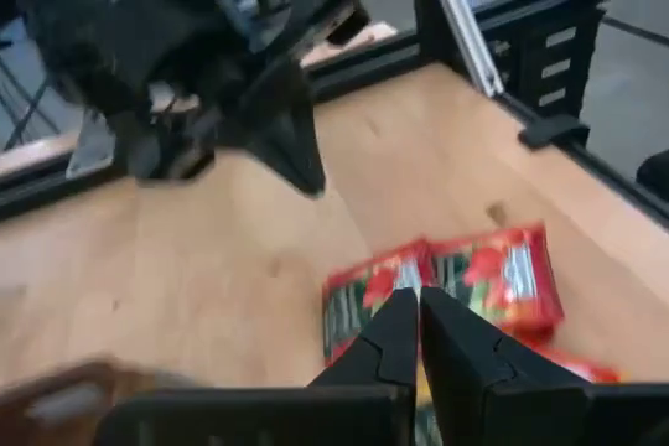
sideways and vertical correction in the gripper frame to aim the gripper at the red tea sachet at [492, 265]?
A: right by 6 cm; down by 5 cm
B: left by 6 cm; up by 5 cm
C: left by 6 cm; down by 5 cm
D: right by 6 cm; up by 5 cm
A
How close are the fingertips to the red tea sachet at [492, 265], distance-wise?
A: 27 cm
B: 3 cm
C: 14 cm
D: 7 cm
C
